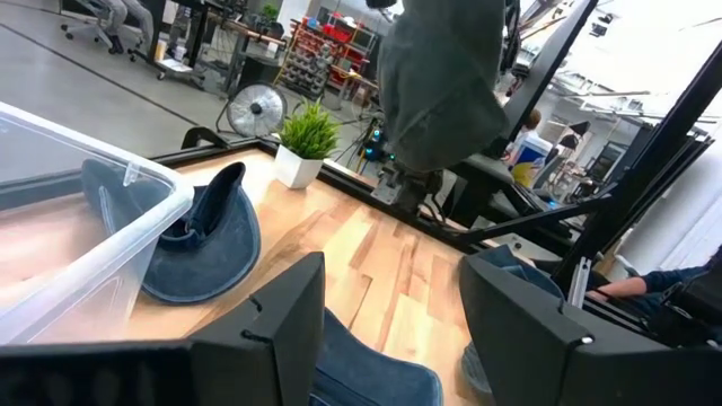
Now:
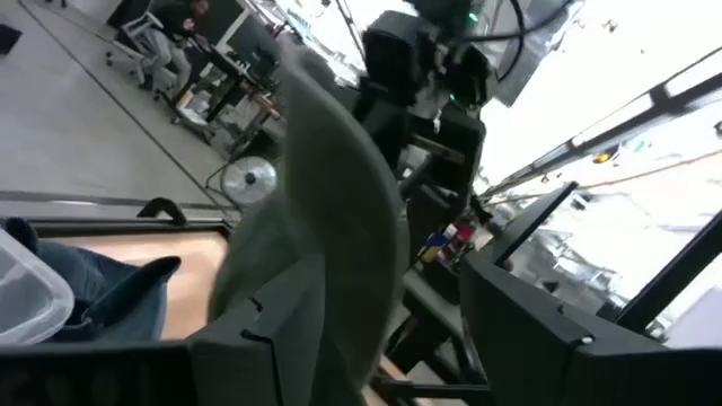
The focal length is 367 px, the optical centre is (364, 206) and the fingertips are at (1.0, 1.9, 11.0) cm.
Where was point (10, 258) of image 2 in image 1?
[122, 164]
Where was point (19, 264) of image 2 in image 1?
[132, 164]
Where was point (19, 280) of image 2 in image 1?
[135, 182]
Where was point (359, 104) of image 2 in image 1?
out of view
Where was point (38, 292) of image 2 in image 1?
[157, 189]
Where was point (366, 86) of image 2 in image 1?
out of view
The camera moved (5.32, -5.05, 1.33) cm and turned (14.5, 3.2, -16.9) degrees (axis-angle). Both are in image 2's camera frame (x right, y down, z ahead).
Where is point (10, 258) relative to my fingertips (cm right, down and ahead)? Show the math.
Match in image 1: (122, 164)
Lens distortion: small
Without the rotation = (122, 164) rotated by (-14.5, -3.2, 16.9) degrees = (107, 183)
Disparity in x = 107 - 10 = 97 px
Pixels from centre = 107 - 364 = -257 px
Depth = (focal length * move right - pixels from centre * move ahead) / disparity = (367 * 5.32 - (-257) * 1.33) / 97 = (1952.44 - (-341.81)) / 97 = 2294.25 / 97 = 23.7 cm
Right of the camera: about -23.2 cm
Down from the camera: about 3.4 cm
From the fingertips = (right, down, depth) - fingertips = (-23.2, 3.4, 23.7) - (1.0, 1.9, 11.0) = (-24.2, 1.5, 12.7) cm
If I closed now, would that point be between the fingertips? no
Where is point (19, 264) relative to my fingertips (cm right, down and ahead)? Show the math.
Match in image 1: (132, 164)
Lens distortion: small
Without the rotation = (132, 164) rotated by (-14.5, -3.2, 16.9) degrees = (117, 186)
Disparity in x = 117 - 19 = 98 px
Pixels from centre = 117 - 364 = -247 px
Depth = (focal length * move right - pixels from centre * move ahead) / disparity = (367 * 5.32 - (-247) * 1.33) / 98 = (1952.44 - (-328.51)) / 98 = 2280.95 / 98 = 23.3 cm
Right of the camera: about -22.2 cm
Down from the camera: about 3.7 cm
From the fingertips = (right, down, depth) - fingertips = (-22.2, 3.7, 23.3) - (1.0, 1.9, 11.0) = (-23.2, 1.8, 12.3) cm
If I closed now, would that point be between the fingertips? no
